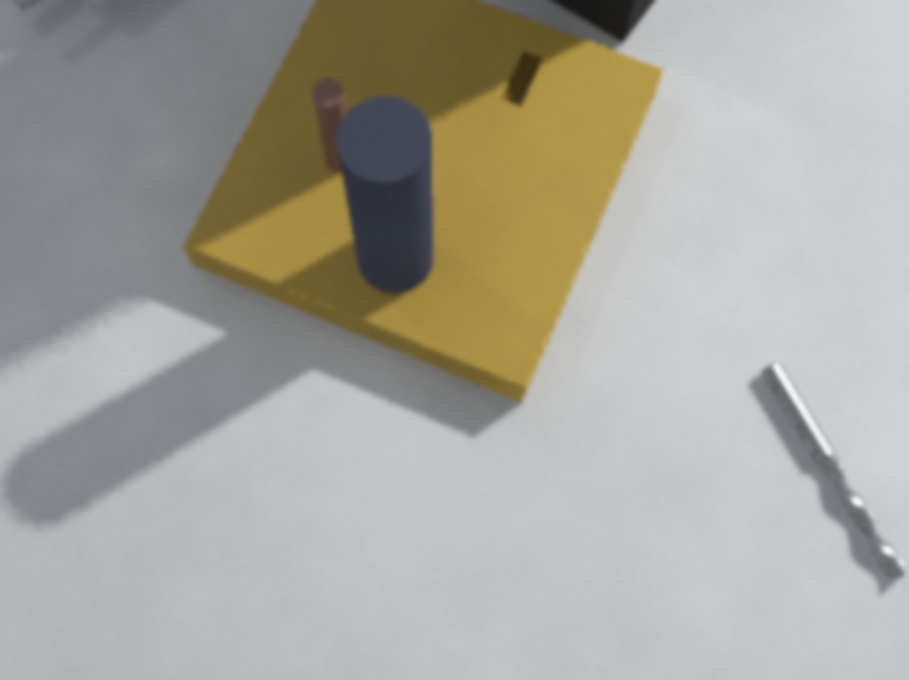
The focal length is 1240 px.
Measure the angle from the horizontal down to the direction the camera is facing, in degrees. 72
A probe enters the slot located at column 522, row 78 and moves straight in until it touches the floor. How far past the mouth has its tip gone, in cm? 0.8
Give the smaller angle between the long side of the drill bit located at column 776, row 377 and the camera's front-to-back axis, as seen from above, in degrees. 29
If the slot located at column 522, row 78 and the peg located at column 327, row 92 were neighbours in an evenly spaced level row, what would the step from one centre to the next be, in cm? 5.0
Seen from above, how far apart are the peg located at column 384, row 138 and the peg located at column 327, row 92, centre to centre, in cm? 2.9
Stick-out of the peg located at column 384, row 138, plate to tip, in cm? 6.0
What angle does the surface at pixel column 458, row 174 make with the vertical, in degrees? 90
